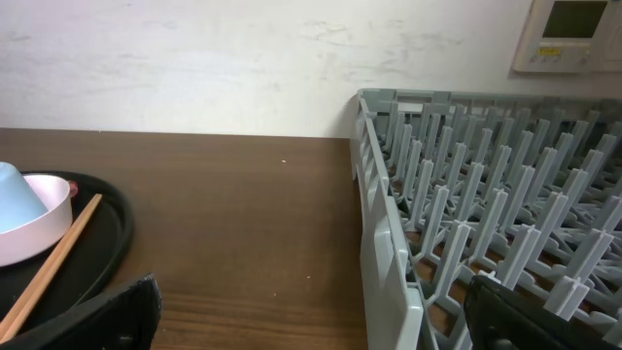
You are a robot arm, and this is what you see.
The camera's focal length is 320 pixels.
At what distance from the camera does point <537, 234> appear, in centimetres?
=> 23.8 cm
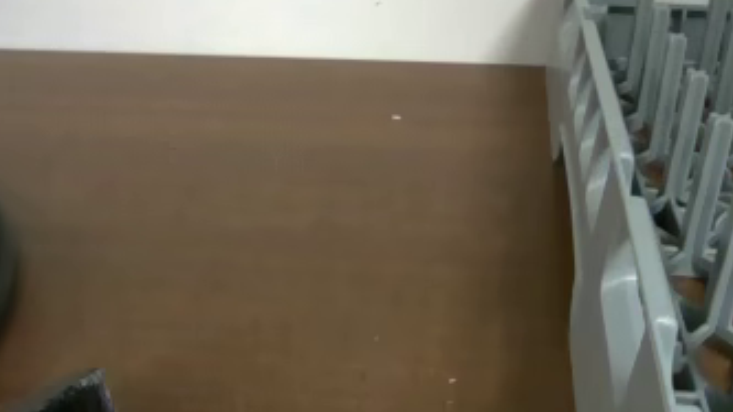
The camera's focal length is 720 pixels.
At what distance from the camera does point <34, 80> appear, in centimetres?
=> 61.5 cm
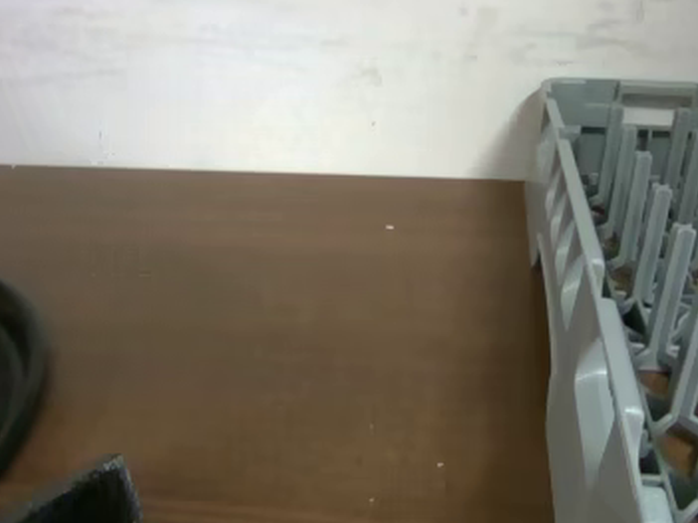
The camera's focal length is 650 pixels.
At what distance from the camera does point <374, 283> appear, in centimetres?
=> 46.6 cm
